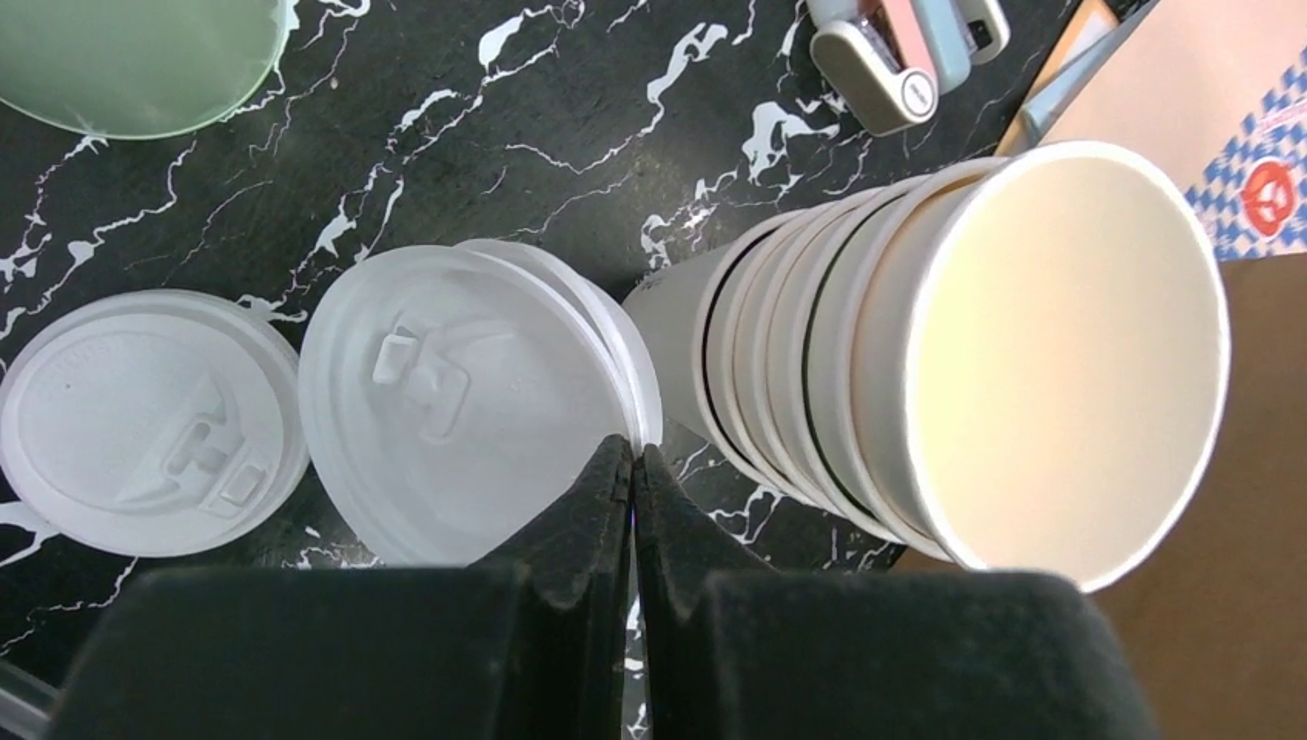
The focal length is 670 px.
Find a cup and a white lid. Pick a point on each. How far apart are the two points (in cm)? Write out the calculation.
Cup: at (1108, 319), depth ≈ 14.1 cm
White lid: at (151, 440), depth ≈ 21.2 cm
Offset in the image plane ≈ 25.9 cm
Depth offset = 21.2 - 14.1 = 7.1 cm
Straight-line distance = √(offset in the image plane² + depth offset²) = √(25.9² + 7.1²) = 26.9 cm
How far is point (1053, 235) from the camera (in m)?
0.131
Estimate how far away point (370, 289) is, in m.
0.150
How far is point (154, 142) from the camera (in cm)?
22.8
